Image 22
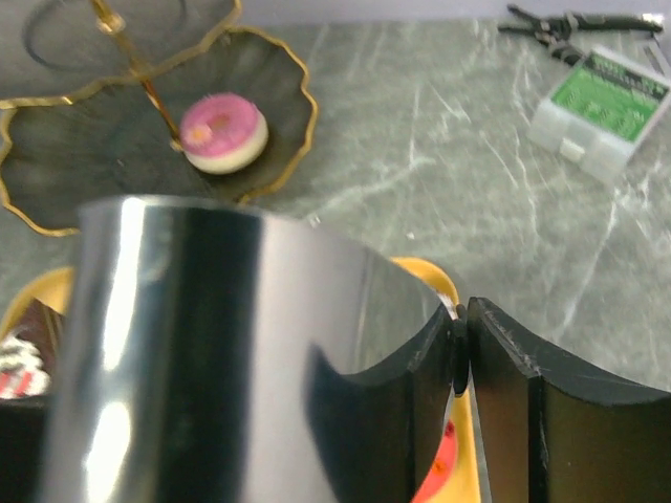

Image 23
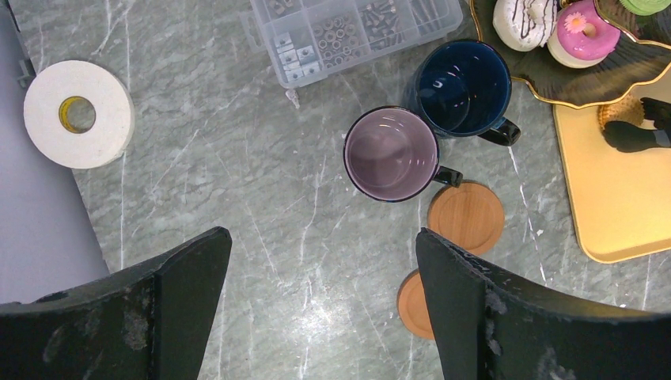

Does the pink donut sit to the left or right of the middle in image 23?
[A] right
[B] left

A

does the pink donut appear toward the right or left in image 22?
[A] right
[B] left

B

